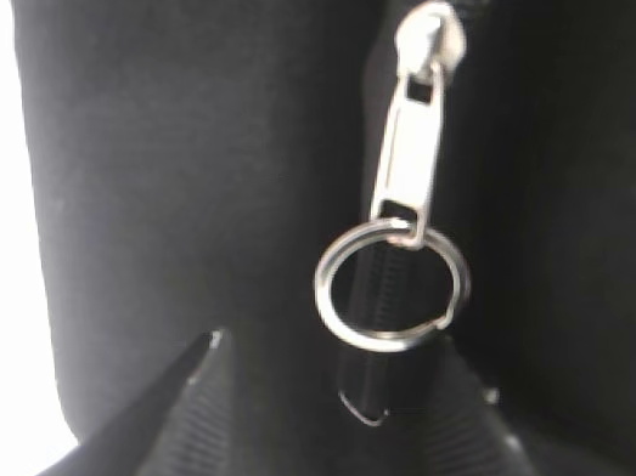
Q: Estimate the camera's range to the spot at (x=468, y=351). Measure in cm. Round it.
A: 11
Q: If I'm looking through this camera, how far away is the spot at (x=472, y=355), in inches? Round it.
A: 4
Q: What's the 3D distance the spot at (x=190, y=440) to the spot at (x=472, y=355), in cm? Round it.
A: 5
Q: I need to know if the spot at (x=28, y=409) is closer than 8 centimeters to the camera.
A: No
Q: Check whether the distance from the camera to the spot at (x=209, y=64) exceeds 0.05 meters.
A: Yes
